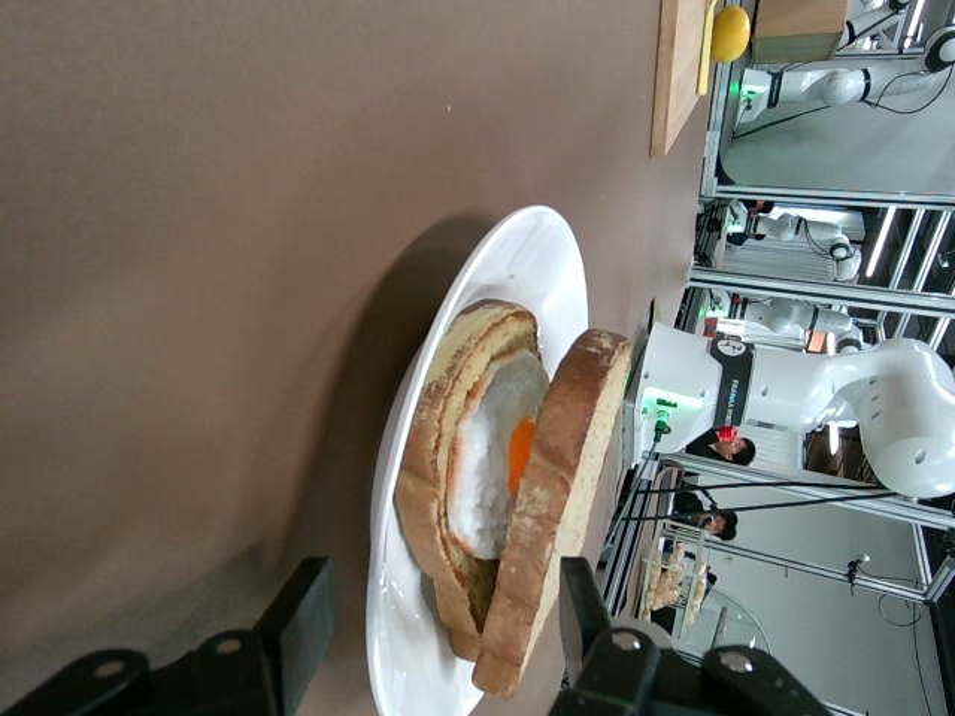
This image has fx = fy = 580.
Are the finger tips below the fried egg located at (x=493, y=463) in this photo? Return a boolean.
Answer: True.
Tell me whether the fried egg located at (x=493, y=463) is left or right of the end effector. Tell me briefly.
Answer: Right.
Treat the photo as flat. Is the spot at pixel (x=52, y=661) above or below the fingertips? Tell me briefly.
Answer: The spot at pixel (x=52, y=661) appears below the fingertips in the photo.
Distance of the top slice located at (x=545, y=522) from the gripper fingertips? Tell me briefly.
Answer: It's 2 inches.
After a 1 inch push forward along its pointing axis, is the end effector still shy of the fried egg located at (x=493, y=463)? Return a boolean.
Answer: True
